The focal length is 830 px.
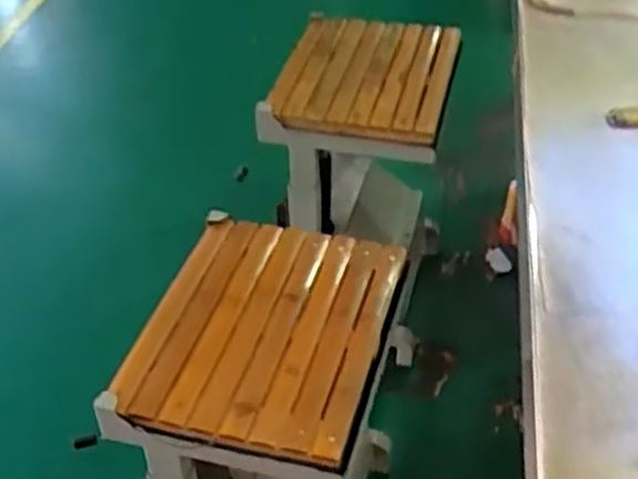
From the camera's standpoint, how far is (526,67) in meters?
0.979

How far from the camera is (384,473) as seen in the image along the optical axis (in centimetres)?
138.8

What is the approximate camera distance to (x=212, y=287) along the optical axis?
1.088 m

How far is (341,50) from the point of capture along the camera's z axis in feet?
4.942

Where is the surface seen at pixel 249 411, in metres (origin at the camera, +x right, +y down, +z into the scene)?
(-0.076, 0.189, 0.885)

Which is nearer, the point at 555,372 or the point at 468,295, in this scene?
the point at 555,372

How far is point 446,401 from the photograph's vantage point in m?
1.530

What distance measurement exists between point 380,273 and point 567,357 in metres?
0.495

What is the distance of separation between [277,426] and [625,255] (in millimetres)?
394

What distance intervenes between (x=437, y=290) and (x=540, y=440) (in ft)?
4.546

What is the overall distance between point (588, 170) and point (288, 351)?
382mm

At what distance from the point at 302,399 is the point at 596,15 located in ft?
1.861

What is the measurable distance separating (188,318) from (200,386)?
137mm

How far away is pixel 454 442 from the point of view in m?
1.437

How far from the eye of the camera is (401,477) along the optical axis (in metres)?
1.391

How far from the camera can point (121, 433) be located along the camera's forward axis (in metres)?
0.911

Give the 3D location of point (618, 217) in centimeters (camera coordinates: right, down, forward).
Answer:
(26.0, -1.7, 72.9)

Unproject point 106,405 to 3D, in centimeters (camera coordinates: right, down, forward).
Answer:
(-23.2, 18.2, 88.7)

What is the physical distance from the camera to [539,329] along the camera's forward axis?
62.1 cm
